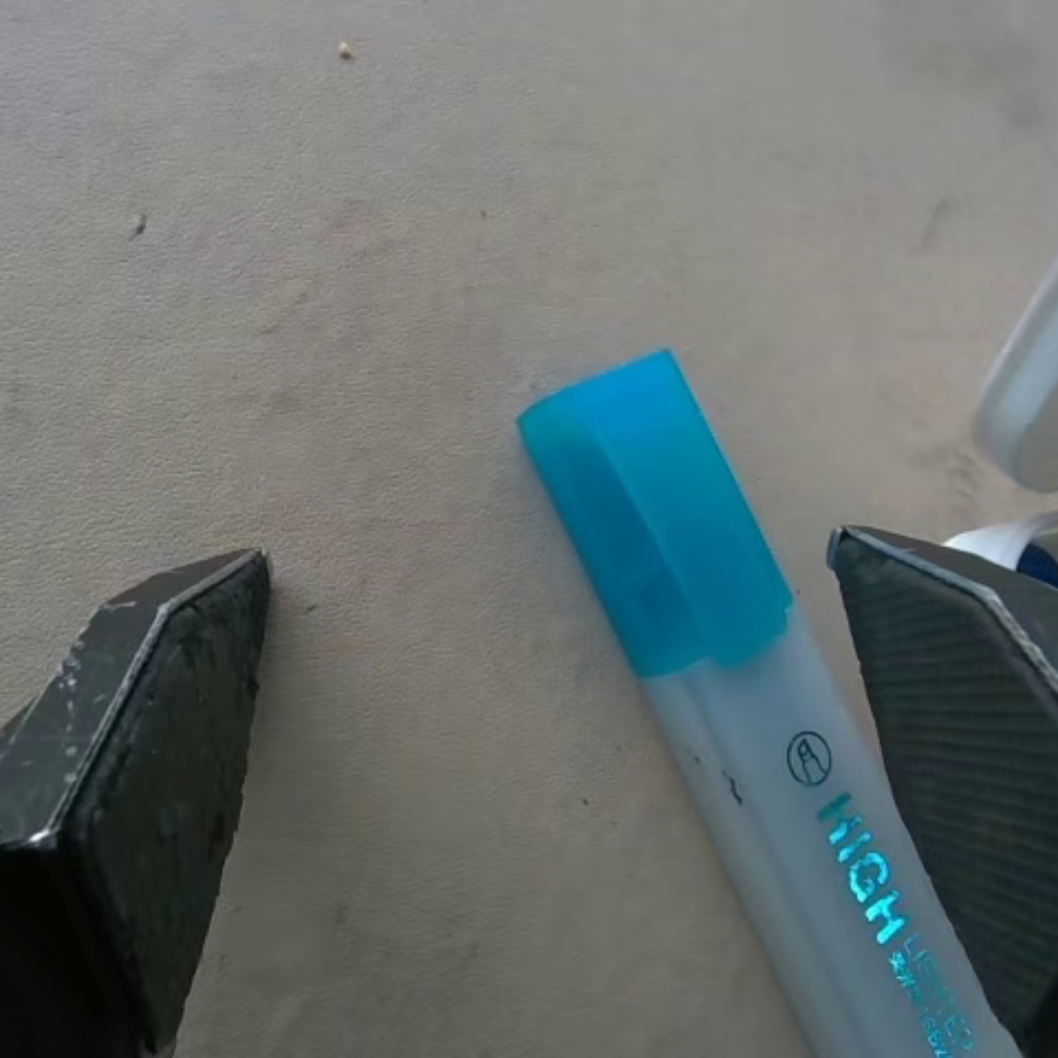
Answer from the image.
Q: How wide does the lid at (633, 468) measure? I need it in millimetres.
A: 22
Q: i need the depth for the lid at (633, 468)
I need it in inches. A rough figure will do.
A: 4
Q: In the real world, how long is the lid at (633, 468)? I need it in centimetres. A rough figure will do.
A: 4
